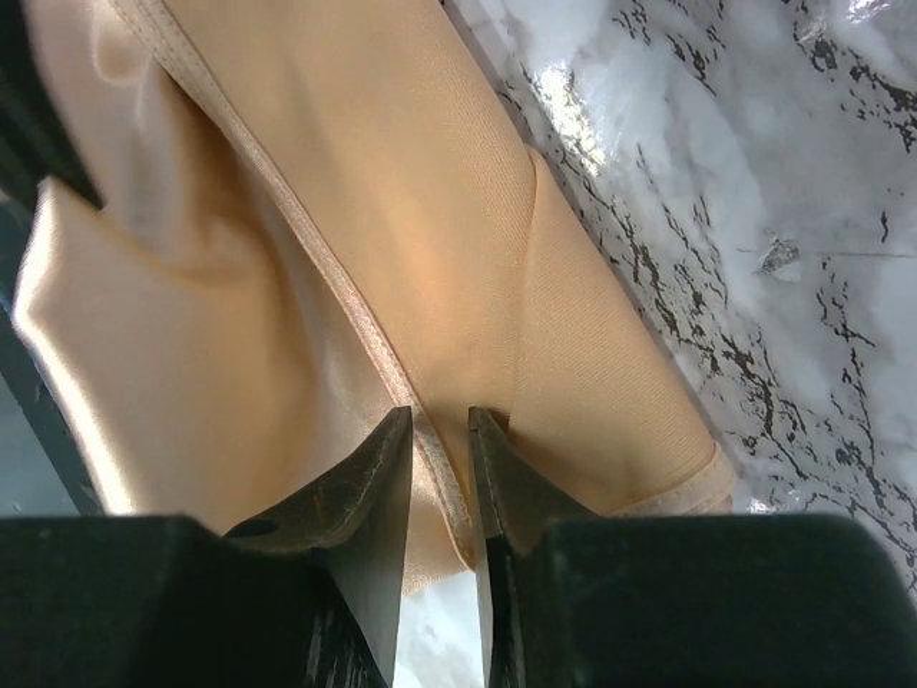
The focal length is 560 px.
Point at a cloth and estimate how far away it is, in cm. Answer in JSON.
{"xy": [333, 240], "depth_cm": 15.2}
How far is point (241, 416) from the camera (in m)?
0.145
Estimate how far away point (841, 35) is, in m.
0.089
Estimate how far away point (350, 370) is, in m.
0.166
